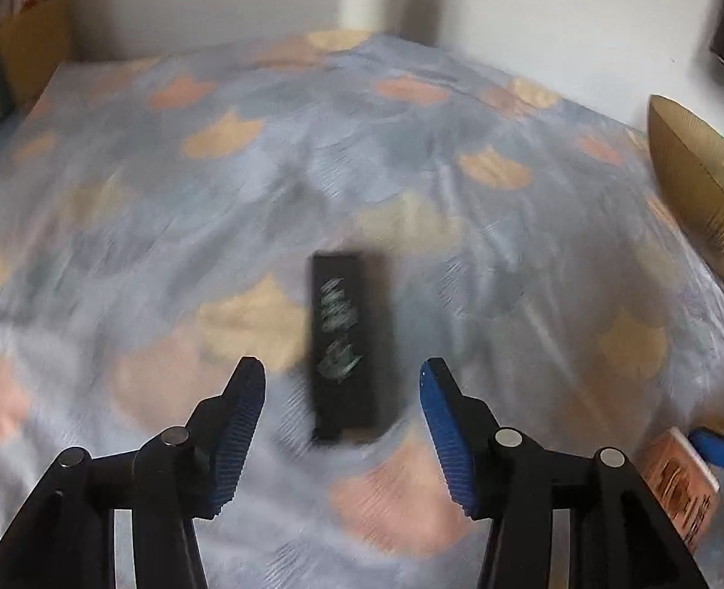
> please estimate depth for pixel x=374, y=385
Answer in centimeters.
Looks like 13 centimeters.
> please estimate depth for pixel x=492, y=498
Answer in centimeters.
Looks like 7 centimeters.
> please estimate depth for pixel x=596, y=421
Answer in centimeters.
Looks like 14 centimeters.
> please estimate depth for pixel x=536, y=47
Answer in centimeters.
Looks like 29 centimeters.
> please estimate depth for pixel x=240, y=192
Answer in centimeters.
Looks like 18 centimeters.
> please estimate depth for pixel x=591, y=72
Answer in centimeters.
Looks like 30 centimeters.
